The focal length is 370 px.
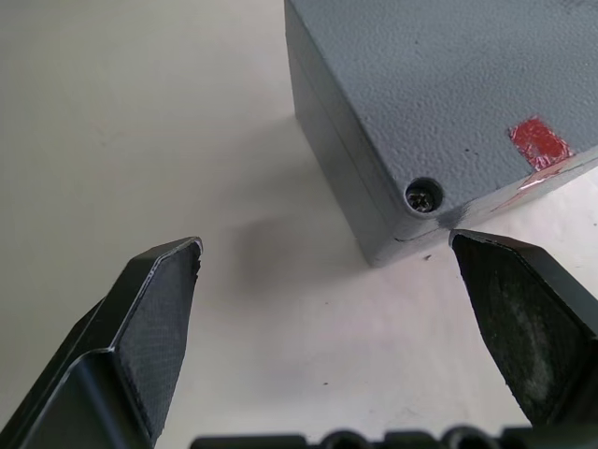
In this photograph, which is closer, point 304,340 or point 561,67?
point 561,67

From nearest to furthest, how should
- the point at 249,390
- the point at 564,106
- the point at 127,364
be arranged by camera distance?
1. the point at 127,364
2. the point at 564,106
3. the point at 249,390

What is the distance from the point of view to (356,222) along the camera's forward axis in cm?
11.5

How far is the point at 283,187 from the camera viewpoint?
0.14 metres

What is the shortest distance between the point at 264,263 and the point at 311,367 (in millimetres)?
38

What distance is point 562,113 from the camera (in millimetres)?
81

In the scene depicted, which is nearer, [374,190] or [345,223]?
[374,190]

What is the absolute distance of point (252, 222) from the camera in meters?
0.13

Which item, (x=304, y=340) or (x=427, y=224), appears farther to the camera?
(x=304, y=340)

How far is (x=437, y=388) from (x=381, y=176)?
75mm

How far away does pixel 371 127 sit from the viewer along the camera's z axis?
81mm

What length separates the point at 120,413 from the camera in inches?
2.42

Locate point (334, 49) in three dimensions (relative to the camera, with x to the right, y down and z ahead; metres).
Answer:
(0.009, -0.042, 0.088)

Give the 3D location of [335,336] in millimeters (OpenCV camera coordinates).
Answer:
(12, 37, 120)

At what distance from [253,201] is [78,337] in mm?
84

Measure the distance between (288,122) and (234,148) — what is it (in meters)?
0.02

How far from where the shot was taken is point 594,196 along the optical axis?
0.14m

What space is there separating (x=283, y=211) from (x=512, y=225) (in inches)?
3.27

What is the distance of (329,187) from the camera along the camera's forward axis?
0.14 metres

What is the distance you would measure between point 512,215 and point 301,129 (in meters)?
0.09

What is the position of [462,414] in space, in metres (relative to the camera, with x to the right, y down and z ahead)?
(0.050, 0.059, 0.111)

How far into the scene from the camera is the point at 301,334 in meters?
0.12

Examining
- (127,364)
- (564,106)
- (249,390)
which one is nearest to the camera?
(127,364)
